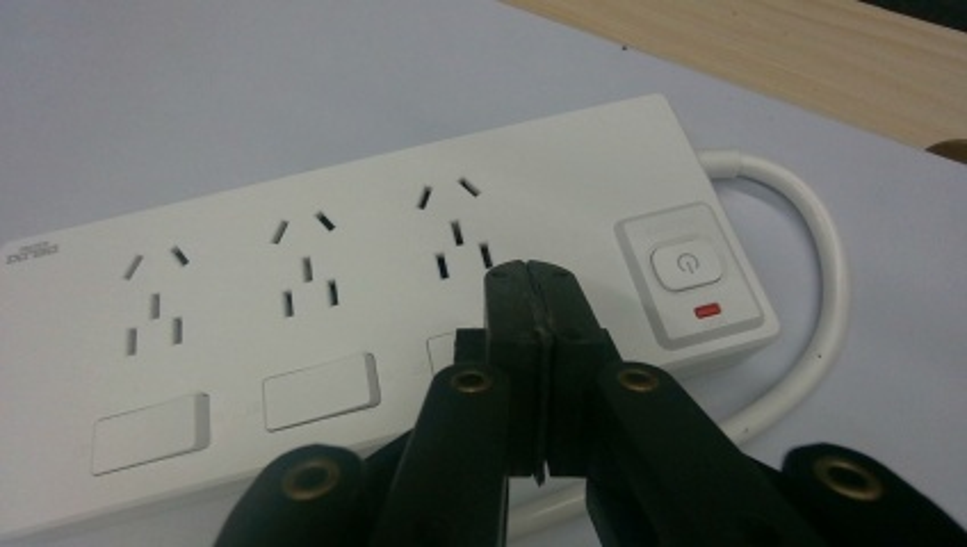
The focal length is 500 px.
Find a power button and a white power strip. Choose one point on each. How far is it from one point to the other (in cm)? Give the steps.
Power button: pixel (687, 263), depth ≈ 13.4 cm
White power strip: pixel (233, 322), depth ≈ 13.7 cm
Difference in the image plane ≈ 12.5 cm
Depth difference = 13.7 − 13.4 = 0.3 cm
Straight-line distance = √(difference in the image plane² + depth difference²) = √(12.5² + 0.3²) = 12.5 cm
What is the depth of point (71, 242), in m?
0.15
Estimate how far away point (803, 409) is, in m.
0.14
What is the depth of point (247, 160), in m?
0.19
